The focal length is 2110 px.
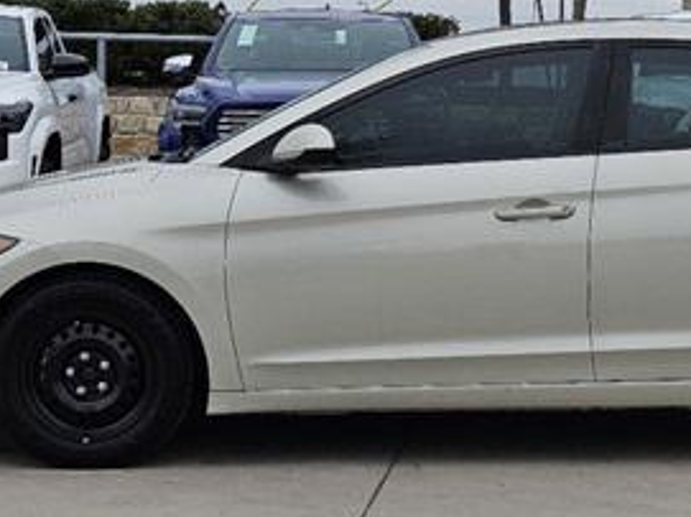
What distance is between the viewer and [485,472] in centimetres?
749

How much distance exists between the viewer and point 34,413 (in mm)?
7591

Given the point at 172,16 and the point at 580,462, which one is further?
the point at 172,16

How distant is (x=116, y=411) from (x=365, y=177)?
1215mm

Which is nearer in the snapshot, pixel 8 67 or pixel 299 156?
pixel 299 156

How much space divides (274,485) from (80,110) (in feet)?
30.3

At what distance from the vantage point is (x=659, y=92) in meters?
7.57

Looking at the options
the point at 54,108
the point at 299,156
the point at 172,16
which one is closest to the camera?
the point at 299,156

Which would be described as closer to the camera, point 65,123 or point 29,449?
point 29,449

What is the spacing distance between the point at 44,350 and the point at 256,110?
8.56 metres

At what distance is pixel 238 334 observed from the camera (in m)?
7.50

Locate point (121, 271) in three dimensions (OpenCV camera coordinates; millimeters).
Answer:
(-788, 45, 7540)

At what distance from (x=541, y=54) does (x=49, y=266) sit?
75.3 inches

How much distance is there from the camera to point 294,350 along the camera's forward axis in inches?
295

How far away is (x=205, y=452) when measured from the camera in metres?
7.96

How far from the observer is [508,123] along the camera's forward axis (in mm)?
7598

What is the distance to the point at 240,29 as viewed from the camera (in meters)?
17.6

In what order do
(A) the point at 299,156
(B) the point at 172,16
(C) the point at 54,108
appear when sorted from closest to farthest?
(A) the point at 299,156 < (C) the point at 54,108 < (B) the point at 172,16

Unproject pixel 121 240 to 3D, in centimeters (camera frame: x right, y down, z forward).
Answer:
(-78, -6, 748)

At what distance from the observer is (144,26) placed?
26912mm

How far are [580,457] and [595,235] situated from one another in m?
0.91

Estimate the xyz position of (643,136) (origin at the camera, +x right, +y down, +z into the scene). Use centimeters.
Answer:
(107, -44, 753)

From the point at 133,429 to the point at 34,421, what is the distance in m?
0.35
